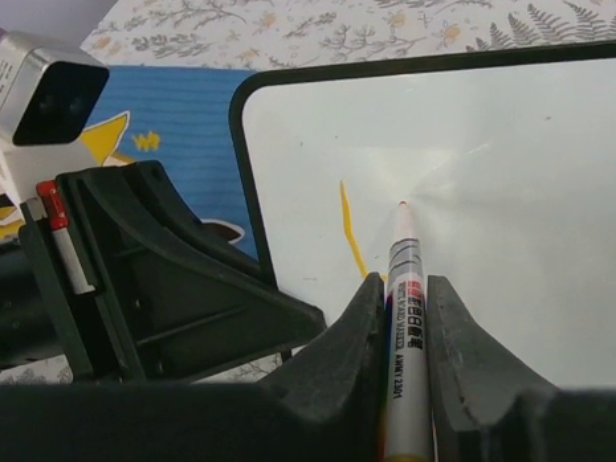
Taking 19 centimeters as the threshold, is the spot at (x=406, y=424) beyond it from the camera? Nope.
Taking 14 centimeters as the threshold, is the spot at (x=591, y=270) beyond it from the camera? Yep.
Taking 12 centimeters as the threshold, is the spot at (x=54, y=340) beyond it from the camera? Yep.
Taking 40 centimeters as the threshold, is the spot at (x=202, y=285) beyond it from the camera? Nope.
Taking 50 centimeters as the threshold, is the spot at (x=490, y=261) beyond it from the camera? Nope.
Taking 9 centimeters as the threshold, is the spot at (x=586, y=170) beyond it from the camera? Yep.
